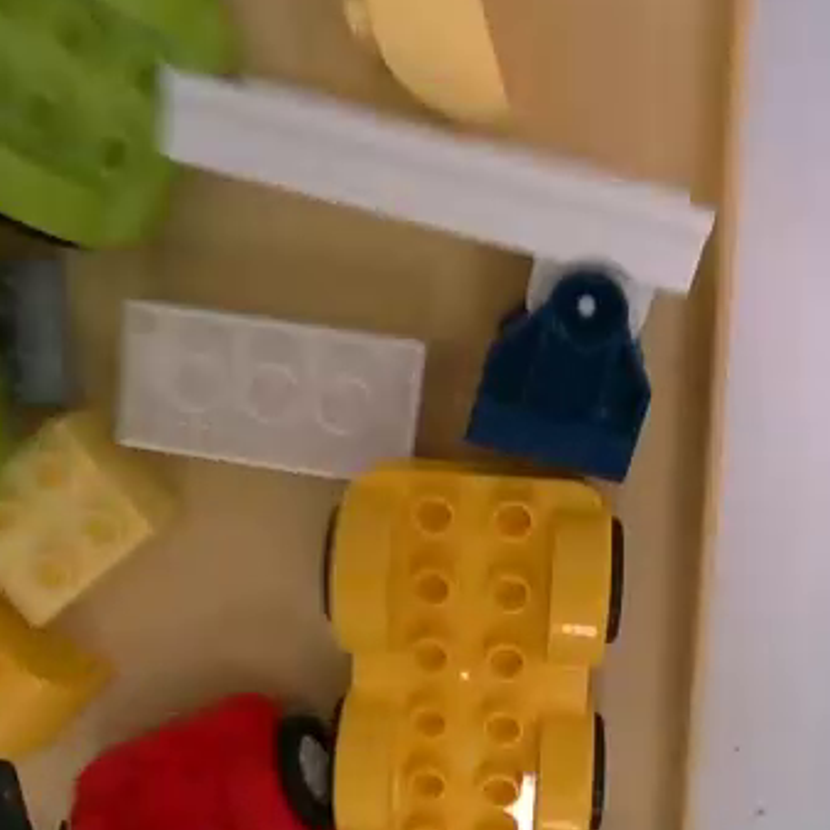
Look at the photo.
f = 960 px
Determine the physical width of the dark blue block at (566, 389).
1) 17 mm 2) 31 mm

2

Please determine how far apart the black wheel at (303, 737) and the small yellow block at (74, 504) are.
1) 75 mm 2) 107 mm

1

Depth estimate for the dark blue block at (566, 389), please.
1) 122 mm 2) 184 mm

2

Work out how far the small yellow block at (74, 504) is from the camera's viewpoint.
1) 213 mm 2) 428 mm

1

